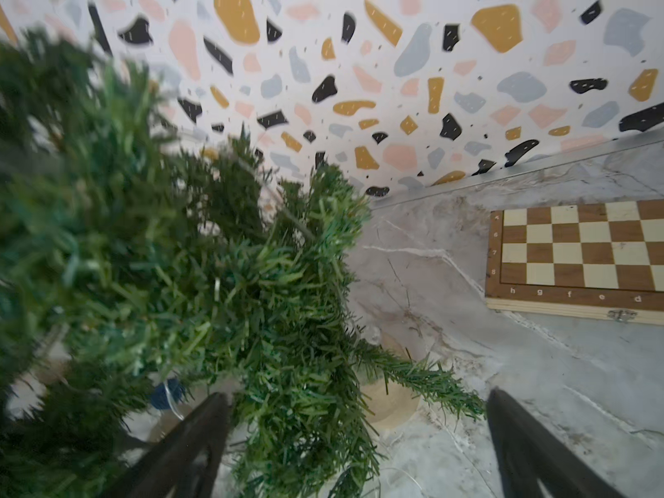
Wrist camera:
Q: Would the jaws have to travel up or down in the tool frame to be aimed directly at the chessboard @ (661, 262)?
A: Down.
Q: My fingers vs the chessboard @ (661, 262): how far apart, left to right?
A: 29 cm to the right.
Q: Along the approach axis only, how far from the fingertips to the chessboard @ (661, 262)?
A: About 17 cm.
